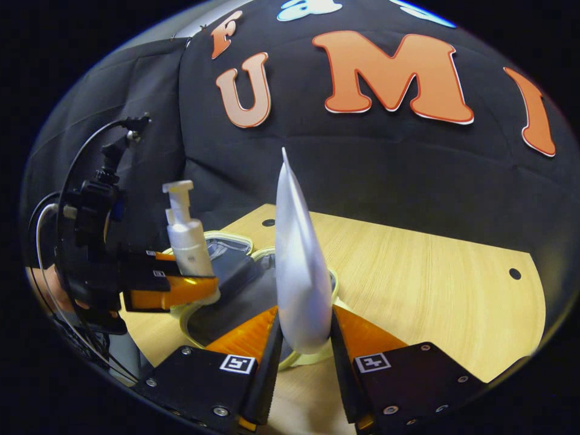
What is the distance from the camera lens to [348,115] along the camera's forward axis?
1.309 feet

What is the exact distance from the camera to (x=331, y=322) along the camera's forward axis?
0.112m

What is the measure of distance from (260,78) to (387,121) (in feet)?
1.301

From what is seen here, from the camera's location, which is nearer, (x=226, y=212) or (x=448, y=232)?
(x=448, y=232)

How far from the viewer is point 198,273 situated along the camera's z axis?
0.669 feet

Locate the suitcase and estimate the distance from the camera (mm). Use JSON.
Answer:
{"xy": [228, 296], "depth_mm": 355}

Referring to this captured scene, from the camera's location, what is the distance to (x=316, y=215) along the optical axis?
0.685 metres

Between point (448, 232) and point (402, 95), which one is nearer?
point (402, 95)

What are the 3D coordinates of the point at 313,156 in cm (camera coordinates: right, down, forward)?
(6.5, -20.0, 53.7)

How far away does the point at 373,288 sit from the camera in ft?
1.188

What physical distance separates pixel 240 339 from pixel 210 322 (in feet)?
0.925

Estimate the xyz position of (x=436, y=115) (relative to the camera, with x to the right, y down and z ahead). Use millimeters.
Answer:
(310, -258, 272)

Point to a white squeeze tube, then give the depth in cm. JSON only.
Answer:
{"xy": [297, 266], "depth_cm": 8.6}

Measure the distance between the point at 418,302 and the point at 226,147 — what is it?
0.828 metres

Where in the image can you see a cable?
(83, 147)

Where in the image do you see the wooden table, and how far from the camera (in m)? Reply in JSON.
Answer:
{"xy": [427, 284], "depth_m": 0.329}

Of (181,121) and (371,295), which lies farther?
(181,121)

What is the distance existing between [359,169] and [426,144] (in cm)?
19.8

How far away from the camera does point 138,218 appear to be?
0.658m

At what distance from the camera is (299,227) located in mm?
91

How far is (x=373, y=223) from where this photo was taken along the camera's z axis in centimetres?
57.8
